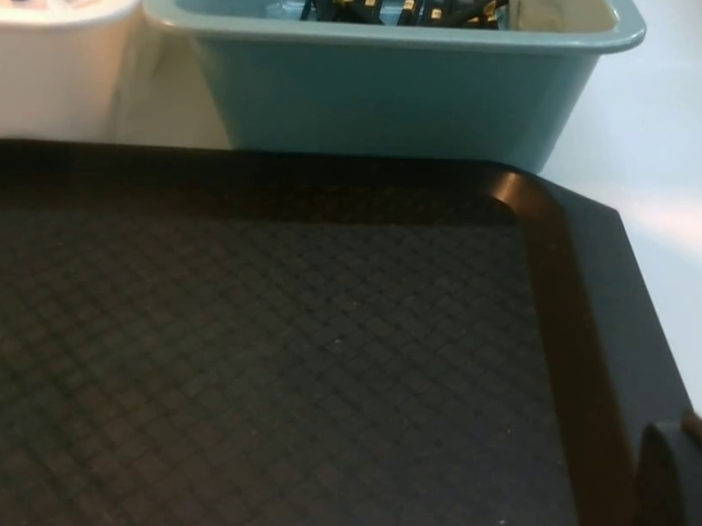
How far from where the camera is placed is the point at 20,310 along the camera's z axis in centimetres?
33.6

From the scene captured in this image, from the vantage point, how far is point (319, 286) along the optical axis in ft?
1.129

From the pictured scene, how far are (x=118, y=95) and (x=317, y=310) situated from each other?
179 mm

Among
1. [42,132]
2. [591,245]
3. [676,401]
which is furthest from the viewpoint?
[42,132]

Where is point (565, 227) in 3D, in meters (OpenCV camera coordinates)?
(0.096, -0.016, 0.340)

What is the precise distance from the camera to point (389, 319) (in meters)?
0.327

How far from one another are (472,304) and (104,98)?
22.1cm

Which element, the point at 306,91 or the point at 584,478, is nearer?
the point at 584,478

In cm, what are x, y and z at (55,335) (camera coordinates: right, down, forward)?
(-11.8, 2.9, 32.4)

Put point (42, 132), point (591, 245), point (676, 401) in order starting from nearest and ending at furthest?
1. point (676, 401)
2. point (591, 245)
3. point (42, 132)

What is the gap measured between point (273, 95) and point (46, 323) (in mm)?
150

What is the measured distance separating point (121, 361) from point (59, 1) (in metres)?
0.208

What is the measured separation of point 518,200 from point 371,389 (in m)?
0.142

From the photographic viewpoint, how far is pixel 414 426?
282 millimetres

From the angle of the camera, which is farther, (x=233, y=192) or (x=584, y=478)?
(x=233, y=192)

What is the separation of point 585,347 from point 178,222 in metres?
0.203

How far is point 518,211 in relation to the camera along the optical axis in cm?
38.3

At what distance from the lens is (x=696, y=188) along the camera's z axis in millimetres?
417

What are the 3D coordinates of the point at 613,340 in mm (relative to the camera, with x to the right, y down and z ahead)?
(96, 29, 277)

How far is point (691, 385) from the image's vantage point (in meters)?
0.305

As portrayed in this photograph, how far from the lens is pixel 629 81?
0.519 meters

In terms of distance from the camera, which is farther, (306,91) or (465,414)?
(306,91)

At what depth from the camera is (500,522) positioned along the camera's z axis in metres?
0.249
